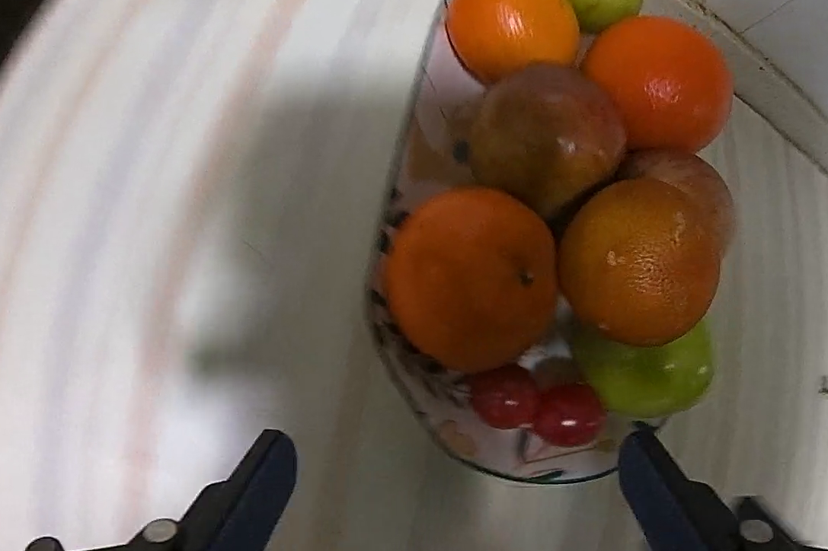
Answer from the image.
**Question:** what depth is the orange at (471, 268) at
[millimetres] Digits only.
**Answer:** 150

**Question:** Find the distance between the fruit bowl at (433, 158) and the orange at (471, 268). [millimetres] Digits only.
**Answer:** 66

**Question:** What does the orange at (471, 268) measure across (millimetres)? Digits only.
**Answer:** 60

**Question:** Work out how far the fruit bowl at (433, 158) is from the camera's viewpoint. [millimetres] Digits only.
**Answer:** 191

